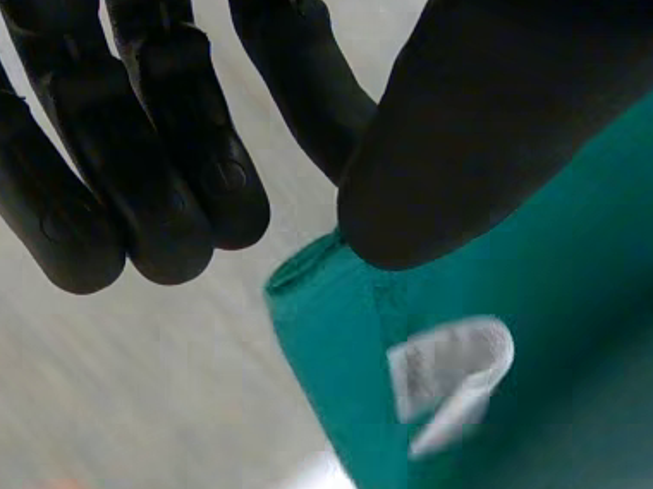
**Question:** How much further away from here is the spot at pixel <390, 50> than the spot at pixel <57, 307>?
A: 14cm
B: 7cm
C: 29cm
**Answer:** A

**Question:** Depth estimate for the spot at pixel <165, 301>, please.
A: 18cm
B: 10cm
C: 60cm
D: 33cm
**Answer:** C

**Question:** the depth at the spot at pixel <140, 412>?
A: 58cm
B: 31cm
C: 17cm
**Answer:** A

